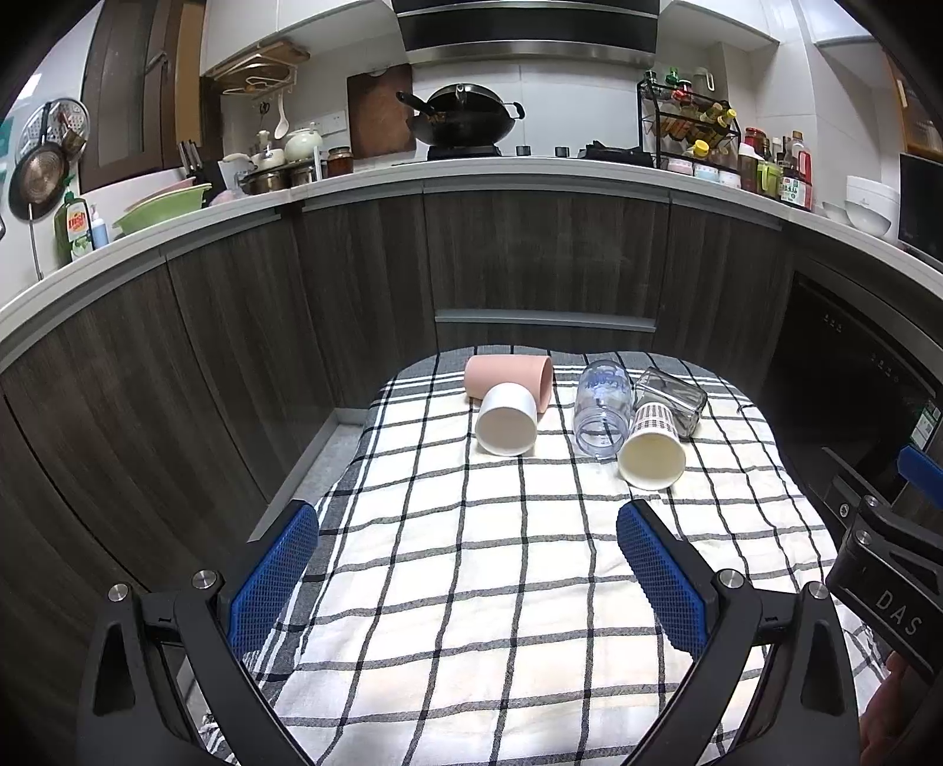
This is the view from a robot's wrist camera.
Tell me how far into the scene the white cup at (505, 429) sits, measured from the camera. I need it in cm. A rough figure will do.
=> Approx. 39 centimetres
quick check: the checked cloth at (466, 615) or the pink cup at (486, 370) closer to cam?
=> The checked cloth
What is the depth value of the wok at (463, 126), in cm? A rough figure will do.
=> Approx. 79 centimetres
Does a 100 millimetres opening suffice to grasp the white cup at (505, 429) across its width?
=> Yes
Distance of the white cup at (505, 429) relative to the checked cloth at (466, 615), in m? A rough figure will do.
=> Approx. 0.20 metres
